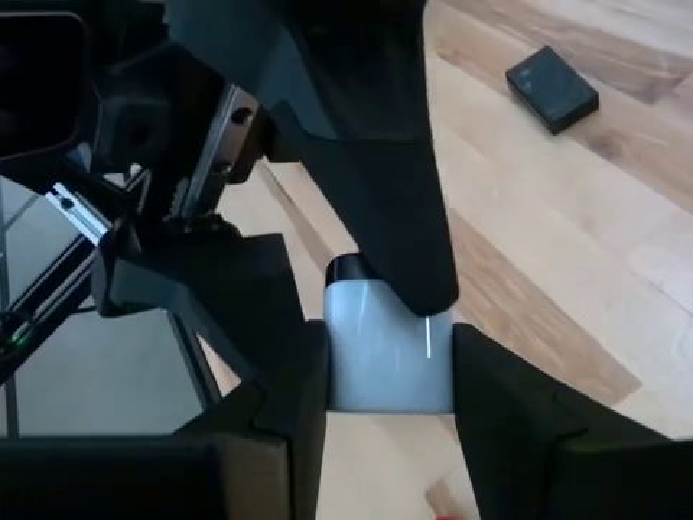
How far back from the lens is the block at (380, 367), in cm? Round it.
Roughly 10cm.
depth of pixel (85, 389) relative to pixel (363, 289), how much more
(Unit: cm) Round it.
That's about 173cm.
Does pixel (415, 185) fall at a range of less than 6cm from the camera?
No
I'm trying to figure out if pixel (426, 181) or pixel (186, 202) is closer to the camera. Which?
It looks like pixel (426, 181) is nearer.
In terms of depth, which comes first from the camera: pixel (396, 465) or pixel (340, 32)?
That's pixel (340, 32).
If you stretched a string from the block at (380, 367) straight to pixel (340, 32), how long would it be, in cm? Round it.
I get 7cm.
